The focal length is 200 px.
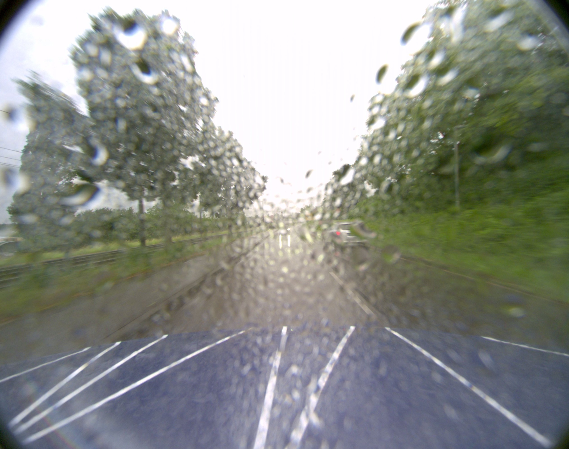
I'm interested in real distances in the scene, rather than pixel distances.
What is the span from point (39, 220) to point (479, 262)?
76115 millimetres

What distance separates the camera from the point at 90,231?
43613mm

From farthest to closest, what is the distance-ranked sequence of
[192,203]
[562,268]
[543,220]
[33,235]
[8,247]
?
[8,247] → [33,235] → [192,203] → [543,220] → [562,268]

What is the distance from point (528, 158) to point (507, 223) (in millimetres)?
11791

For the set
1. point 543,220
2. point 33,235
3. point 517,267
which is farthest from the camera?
point 33,235

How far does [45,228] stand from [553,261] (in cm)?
7742

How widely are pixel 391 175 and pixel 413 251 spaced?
10633 millimetres

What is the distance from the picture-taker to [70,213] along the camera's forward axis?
53.1m

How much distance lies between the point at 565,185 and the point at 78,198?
8490cm

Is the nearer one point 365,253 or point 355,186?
point 365,253

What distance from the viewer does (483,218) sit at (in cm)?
810

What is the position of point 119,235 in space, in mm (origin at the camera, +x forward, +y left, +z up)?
(42106, 35113, -1784)

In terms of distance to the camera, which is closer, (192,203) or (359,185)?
(192,203)

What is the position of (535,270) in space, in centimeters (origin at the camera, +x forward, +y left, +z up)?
(489, -611, -107)

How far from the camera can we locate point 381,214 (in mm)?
26559

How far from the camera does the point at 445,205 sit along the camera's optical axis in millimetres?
15682

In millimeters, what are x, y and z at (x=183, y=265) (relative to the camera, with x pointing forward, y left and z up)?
(7633, 3893, -1486)

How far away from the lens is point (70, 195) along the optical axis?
168 ft

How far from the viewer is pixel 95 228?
146 ft

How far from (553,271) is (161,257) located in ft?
39.2

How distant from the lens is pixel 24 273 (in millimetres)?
11196

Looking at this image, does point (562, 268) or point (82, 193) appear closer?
point (562, 268)

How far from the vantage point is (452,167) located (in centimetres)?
2268
